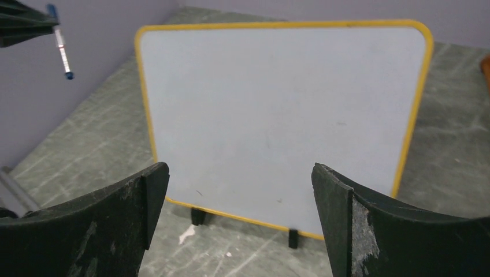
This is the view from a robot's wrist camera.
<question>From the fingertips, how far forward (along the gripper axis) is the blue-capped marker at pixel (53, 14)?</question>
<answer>31.3 centimetres</answer>
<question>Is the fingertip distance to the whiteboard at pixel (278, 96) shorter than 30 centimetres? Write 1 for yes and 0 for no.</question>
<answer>1</answer>
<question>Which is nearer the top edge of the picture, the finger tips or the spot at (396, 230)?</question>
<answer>The finger tips</answer>
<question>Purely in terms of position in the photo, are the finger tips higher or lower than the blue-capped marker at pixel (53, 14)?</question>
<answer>Lower</answer>
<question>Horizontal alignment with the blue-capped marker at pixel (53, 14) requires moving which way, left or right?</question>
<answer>Left</answer>
